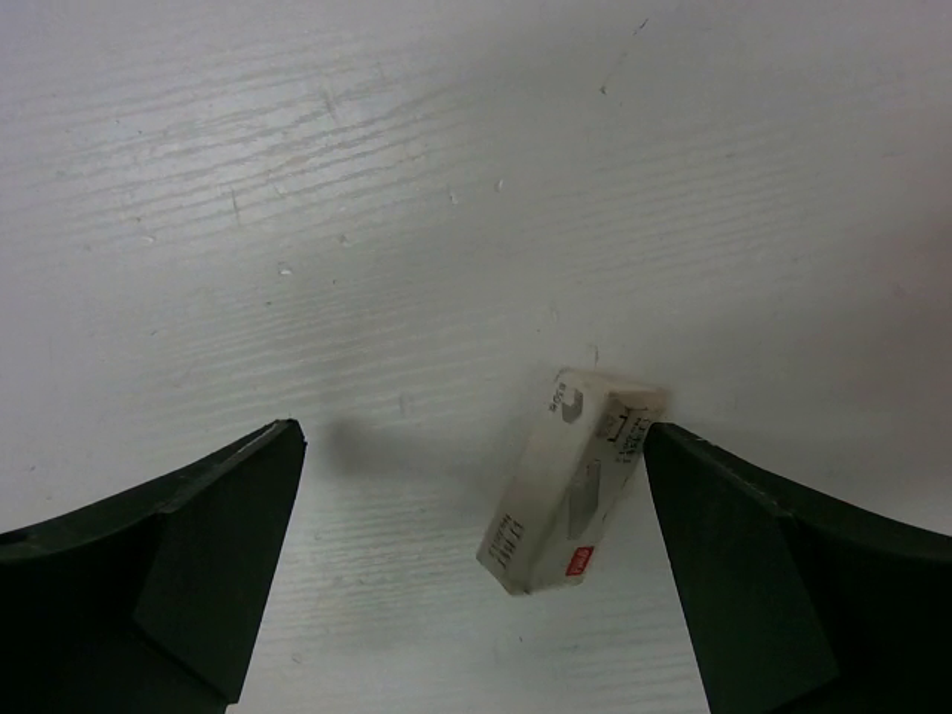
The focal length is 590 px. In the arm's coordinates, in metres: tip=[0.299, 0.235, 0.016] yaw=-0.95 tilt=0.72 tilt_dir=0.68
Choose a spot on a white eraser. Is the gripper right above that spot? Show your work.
White eraser: at (583, 449)
Going straight down, the gripper lands at: (474, 423)
Gap right in the image ≈ 0.027 m
Gap up in the image ≈ -0.001 m
Image right, in the arm's axes = (cos(yaw), sin(yaw)) = (cos(-0.95), sin(-0.95)) = (0.582, -0.813)
Image up, in the arm's axes = (-sin(yaw), cos(yaw)) = (0.813, 0.582)
Move = gap right · image right + gap up · image up = 0.027 · (0.582, -0.813) + (-0.001) · (0.813, 0.582) = (0.015, -0.023) m
New position = tip + move = (0.299, 0.235) + (0.015, -0.023) = (0.314, 0.212) m
Distance to move = √(0.015² + (-0.023)²) = 0.027 m
Lined up (within 0.02 m)? 0.027 ≥ 0.02, so no
